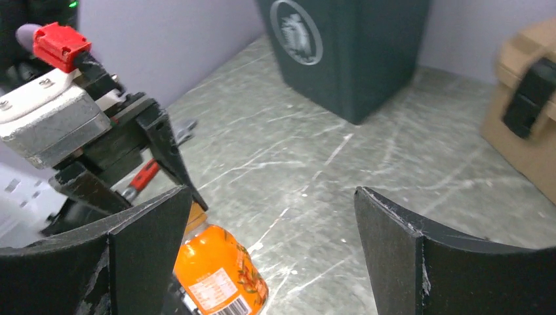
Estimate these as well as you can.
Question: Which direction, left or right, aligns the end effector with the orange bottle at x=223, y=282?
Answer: Pretty sure it's left.

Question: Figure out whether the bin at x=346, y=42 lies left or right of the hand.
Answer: Right, judging by the image.

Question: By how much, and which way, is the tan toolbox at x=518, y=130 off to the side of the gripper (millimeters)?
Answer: Just about 345 mm to the right.

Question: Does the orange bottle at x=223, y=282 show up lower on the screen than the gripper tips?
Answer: Yes.

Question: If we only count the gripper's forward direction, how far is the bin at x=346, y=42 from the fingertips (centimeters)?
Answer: Looks like 34.8 cm.

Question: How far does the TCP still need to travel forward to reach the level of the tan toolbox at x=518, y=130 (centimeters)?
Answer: 21.0 cm along the approach axis.

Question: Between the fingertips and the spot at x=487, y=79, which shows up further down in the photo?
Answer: In the photo, the fingertips appear further down.

